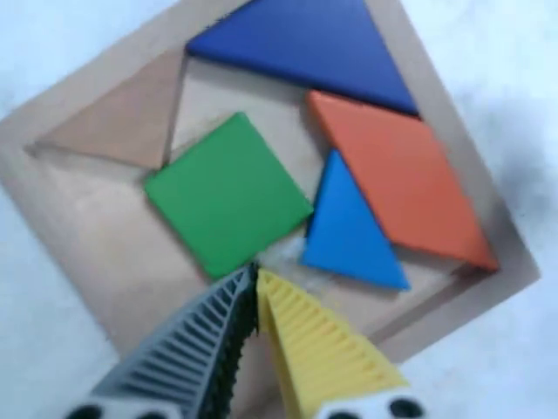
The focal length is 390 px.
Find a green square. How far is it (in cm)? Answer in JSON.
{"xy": [227, 193], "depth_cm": 11.4}
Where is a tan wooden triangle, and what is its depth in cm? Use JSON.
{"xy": [123, 121], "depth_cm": 11.4}
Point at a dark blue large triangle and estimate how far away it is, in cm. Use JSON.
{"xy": [301, 39], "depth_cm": 11.0}
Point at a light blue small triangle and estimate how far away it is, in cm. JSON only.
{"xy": [349, 228], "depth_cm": 11.5}
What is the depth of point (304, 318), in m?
0.098
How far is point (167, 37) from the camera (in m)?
0.110
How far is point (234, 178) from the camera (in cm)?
11.4
